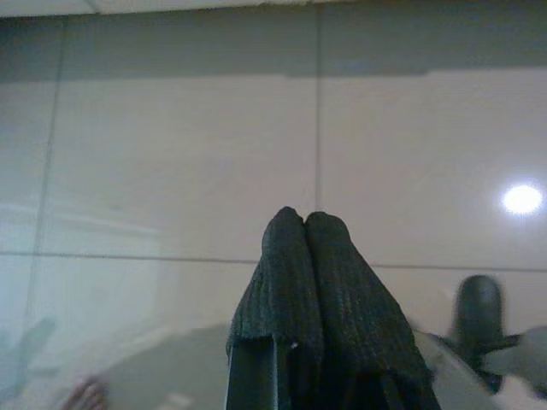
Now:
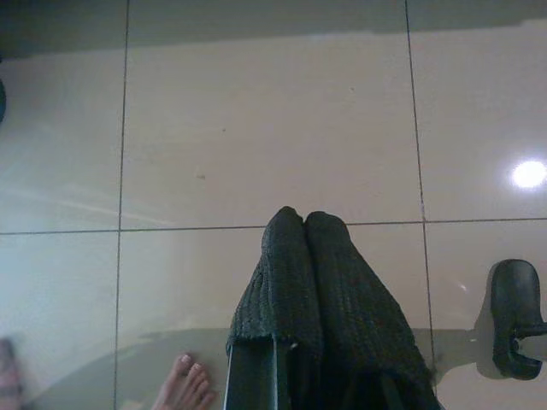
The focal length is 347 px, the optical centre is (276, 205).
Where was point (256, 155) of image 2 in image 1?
[166, 189]
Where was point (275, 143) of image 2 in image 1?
[184, 178]
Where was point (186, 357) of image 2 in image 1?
[84, 380]
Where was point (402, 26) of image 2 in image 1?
[313, 70]
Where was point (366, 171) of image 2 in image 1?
[265, 210]
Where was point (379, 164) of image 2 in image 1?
[278, 204]
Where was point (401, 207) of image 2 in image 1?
hidden
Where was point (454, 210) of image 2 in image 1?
hidden
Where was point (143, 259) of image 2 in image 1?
[56, 281]
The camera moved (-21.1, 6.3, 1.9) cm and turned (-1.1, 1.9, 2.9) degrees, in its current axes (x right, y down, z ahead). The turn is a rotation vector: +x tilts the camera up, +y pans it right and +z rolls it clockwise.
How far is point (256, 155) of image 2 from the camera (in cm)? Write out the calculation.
Match in image 1: (166, 189)
Lens distortion: small
Without the rotation = (166, 189) rotated by (1.1, -1.9, -2.9) degrees = (152, 188)
Shift in x = 152 - 256 = -104 px
Pixels from centre = 152 - 276 = -124 px
Depth = (focal length * move right - pixels from centre * move ahead) / shift = (347 * (-21.1) - (-124) * 1.9) / (-104) = (-7321.7 - (-235.6)) / (-104) = -7086.1 / (-104) = 68.1 cm
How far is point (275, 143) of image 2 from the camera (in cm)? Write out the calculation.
Match in image 1: (184, 178)
Lens distortion: small
Without the rotation = (184, 178) rotated by (1.1, -1.9, -2.9) degrees = (170, 176)
Shift in x = 170 - 275 = -105 px
Pixels from centre = 170 - 276 = -106 px
Depth = (focal length * move right - pixels from centre * move ahead) / shift = (347 * (-21.1) - (-106) * 1.9) / (-105) = (-7321.7 - (-201.4)) / (-105) = -7120.3 / (-105) = 67.8 cm
